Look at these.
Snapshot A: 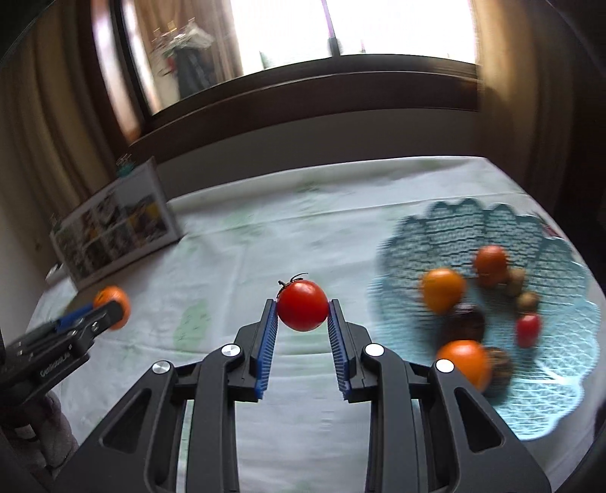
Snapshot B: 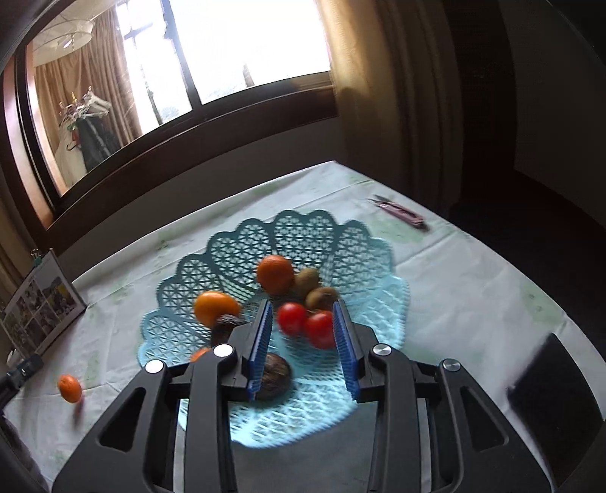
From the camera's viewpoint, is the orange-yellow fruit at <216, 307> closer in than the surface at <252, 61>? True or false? True.
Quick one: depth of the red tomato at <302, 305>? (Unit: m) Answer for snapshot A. 0.113 meters.
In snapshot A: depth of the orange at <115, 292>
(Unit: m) 0.156 meters.
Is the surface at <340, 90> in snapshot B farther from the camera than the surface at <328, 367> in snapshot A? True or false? True.
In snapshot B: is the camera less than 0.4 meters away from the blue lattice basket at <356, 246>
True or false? True.
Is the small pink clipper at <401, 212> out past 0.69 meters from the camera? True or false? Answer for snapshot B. False.
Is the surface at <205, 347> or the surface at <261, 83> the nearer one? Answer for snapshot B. The surface at <205, 347>.
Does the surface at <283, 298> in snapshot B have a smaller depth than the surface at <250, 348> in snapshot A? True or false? False.
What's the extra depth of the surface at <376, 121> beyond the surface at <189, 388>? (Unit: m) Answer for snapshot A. 0.506 meters.
